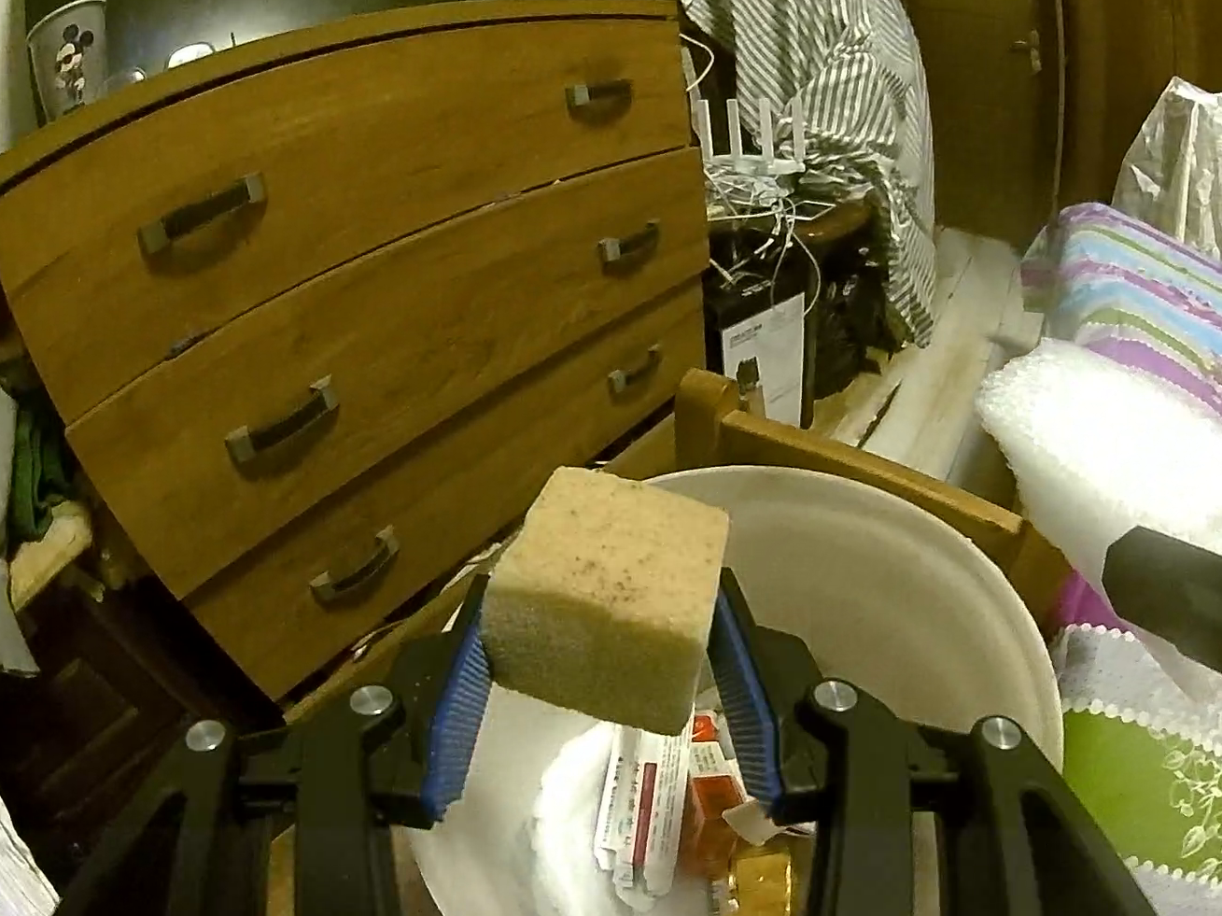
Q: With pixel x increasing to the right, is the image centre's x minus the white bucket seen at [898, 608]'s x-coordinate positive or negative?
A: negative
Q: To put the white bucket seen at [898, 608] dead centre, is aiming the camera a bit more to the left the correct fix?
A: no
